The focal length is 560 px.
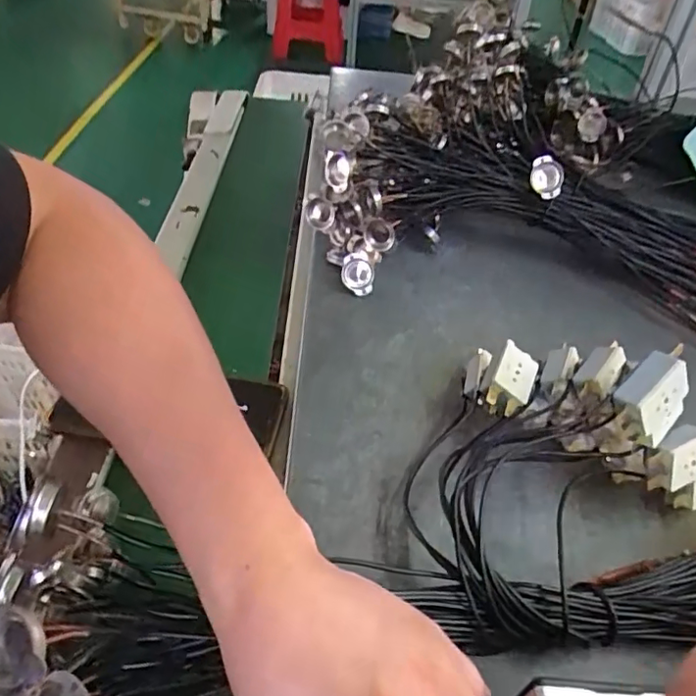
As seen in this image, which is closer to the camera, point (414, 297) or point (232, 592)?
point (232, 592)

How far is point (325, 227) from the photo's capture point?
1.611 feet

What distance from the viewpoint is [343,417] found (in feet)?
1.30

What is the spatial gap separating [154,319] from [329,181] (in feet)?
0.84

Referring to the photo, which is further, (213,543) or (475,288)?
(475,288)

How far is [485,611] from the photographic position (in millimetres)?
283

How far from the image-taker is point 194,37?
82.67 inches

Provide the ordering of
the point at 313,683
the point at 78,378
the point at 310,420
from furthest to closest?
the point at 310,420 → the point at 78,378 → the point at 313,683

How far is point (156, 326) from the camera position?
276 millimetres

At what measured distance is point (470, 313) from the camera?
0.51 metres

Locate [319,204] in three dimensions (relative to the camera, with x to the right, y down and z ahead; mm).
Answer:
(-25, -126, 495)

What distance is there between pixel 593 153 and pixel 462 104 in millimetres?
158

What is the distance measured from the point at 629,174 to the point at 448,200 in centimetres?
34.0

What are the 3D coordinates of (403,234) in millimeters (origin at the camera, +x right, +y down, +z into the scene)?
(54, -110, 545)

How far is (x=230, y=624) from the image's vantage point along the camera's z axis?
21.4 cm

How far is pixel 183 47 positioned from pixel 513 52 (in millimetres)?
2013

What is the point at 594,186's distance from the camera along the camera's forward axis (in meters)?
0.55

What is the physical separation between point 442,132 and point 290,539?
45.7 centimetres

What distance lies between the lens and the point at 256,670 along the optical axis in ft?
0.67

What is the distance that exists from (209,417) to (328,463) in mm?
122

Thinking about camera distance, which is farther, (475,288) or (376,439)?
(475,288)

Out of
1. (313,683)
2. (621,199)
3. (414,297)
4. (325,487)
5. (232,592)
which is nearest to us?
(313,683)

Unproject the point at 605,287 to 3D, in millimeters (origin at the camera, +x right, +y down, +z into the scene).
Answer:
(243, -57, 531)
